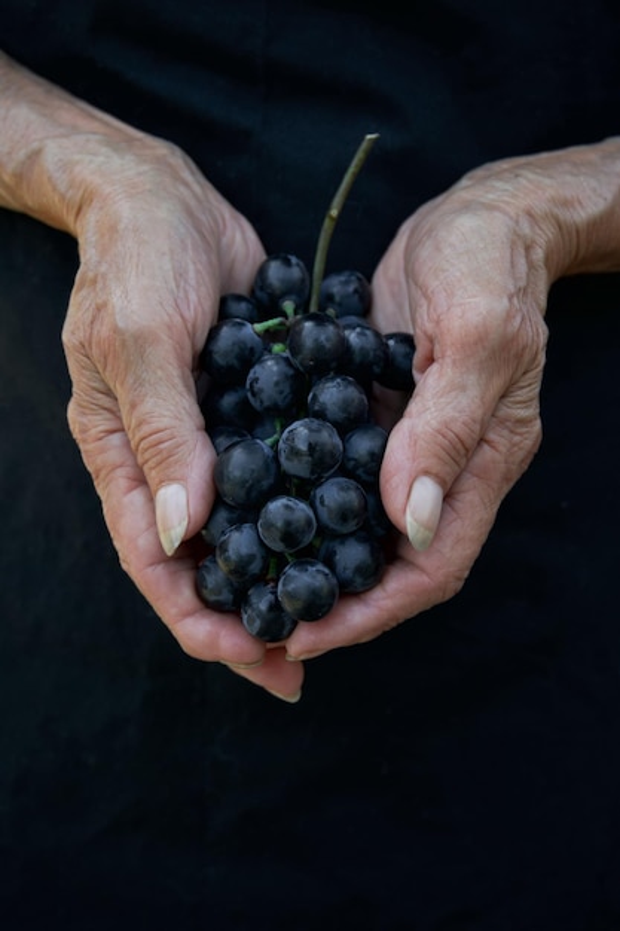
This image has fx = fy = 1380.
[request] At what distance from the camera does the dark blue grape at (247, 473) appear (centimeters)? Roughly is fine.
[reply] 43 cm
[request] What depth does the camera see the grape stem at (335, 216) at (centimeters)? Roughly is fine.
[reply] 46 cm
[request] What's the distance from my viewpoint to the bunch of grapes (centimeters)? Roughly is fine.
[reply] 42 cm
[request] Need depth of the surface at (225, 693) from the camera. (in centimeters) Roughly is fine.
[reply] 55 cm
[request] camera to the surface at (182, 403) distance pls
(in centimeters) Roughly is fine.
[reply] 44 cm
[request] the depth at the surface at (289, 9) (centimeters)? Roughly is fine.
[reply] 52 cm
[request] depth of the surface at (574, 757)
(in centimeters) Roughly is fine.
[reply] 55 cm
